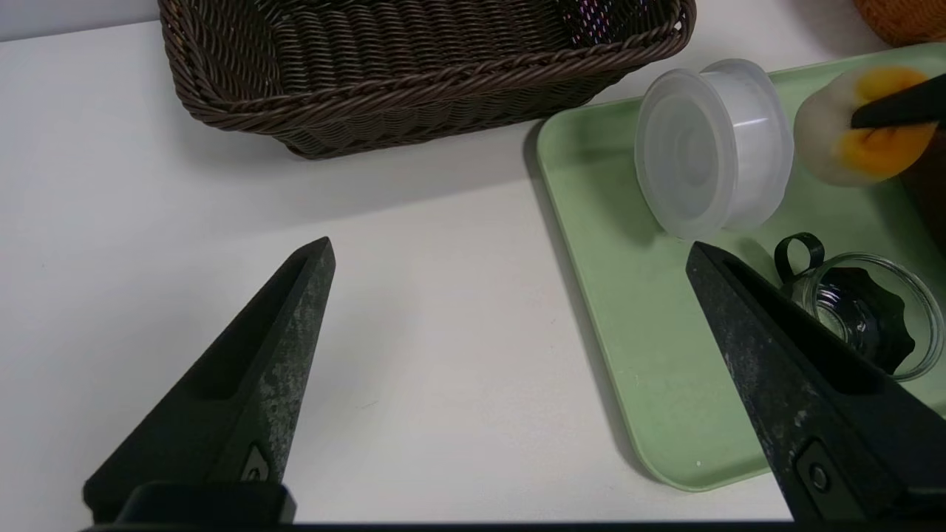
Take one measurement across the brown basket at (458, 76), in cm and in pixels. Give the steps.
Physical size ≈ 26.7 cm
Edges: (174, 79), (620, 79)
Apparent size = 620 - 174 = 446 px
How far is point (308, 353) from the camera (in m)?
0.104
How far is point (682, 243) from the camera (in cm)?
33.6
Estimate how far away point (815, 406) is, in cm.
7.6
